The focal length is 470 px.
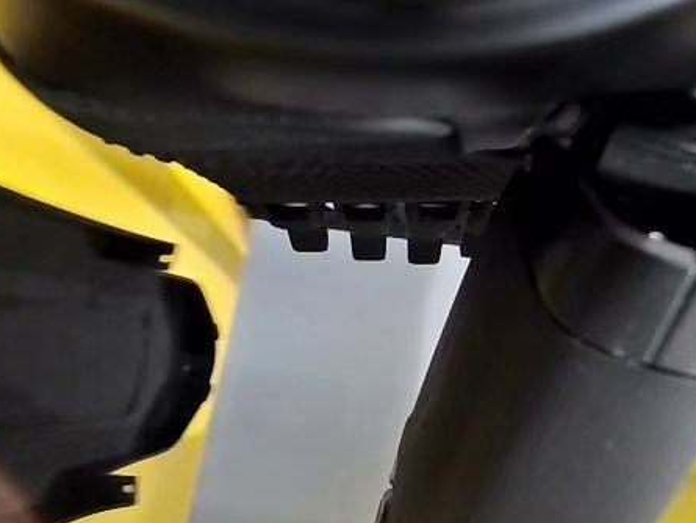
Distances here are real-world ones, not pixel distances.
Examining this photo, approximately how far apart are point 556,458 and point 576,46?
0.156ft

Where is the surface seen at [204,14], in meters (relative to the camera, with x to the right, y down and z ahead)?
(-0.014, -0.024, 0.050)

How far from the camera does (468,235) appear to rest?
4.52 inches

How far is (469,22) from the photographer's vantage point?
4.6 cm

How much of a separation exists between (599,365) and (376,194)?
0.049 metres

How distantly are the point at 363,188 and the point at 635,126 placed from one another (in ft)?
0.142

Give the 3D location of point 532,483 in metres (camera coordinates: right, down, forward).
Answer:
(0.024, 0.029, 0.059)

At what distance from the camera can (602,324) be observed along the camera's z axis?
49 millimetres

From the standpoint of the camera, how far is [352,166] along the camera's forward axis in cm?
7.3

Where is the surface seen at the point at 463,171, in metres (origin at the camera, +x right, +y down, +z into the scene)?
(0.017, -0.013, 0.069)

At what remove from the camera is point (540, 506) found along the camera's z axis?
6.0cm

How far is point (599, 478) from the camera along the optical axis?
0.183 feet

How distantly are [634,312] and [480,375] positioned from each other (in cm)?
2.1

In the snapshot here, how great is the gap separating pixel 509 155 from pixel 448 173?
0.035 ft

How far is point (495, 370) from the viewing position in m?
0.059

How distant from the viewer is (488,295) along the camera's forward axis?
0.060 metres

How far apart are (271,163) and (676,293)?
5.6 cm

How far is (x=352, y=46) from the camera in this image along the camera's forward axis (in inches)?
1.93
